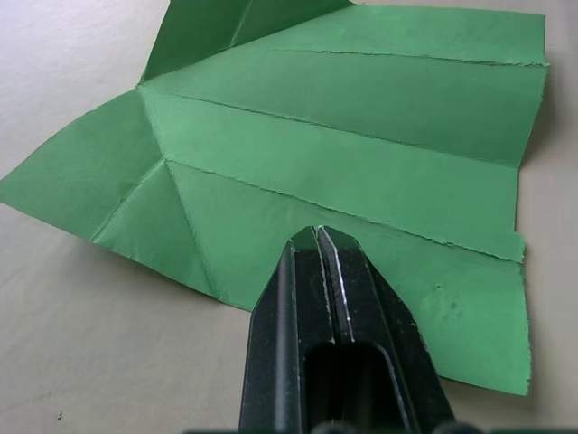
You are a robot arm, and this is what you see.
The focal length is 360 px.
Is the surface at (256, 90) further away from the camera than the surface at (41, 368)? Yes.
does the surface at (361, 137) sit further than 0.2 m away from the lens No.
Work out how far the surface at (434, 264) is from the surface at (41, 368). 0.105 m.
Estimate the real-world distance between the surface at (438, 185) and the surface at (155, 302). 0.090 m.
Need depth of the surface at (195, 189) from the camera. 0.114 m.
